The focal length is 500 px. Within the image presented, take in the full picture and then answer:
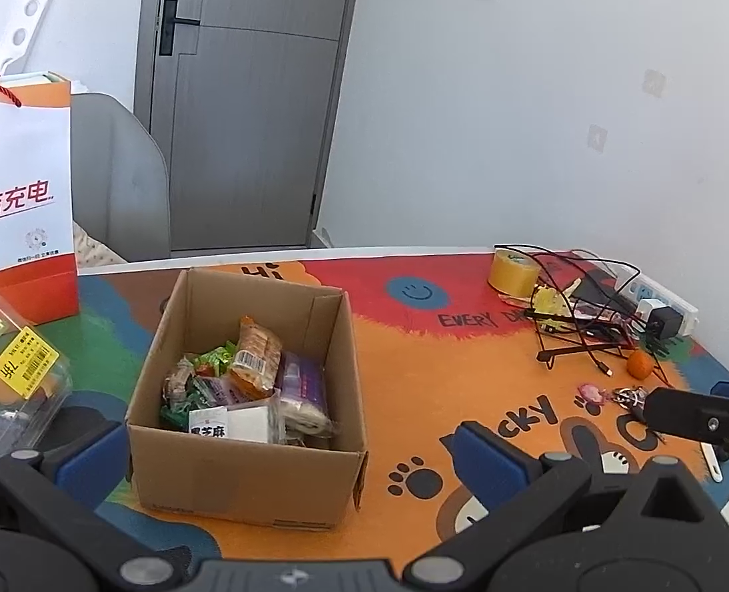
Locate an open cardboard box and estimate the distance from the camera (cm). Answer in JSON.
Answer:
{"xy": [244, 481], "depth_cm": 30.5}

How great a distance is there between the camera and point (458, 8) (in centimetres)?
137.7

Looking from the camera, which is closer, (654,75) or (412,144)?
(654,75)

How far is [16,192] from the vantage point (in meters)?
0.388

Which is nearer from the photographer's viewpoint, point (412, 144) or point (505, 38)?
point (505, 38)

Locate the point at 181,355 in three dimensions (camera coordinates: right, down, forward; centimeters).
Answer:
(-17.7, 5.8, 45.7)

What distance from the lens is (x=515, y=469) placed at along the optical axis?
0.348ft

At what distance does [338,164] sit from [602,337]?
65.85 inches

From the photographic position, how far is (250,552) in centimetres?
32.2

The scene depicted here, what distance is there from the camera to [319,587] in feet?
0.182

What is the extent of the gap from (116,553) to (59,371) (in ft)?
1.249

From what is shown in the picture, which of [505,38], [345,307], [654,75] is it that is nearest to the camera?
[345,307]

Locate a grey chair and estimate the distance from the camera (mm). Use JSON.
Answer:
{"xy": [118, 181], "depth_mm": 958}

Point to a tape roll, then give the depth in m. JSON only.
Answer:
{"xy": [511, 271], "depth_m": 0.771}

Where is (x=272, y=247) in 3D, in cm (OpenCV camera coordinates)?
(-44.7, -24.0, 240.2)

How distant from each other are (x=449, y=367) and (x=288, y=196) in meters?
1.861

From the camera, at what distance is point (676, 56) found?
0.802m

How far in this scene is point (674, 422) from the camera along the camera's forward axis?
0.174 metres

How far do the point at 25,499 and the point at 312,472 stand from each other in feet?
0.830

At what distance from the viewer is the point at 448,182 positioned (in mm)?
1541
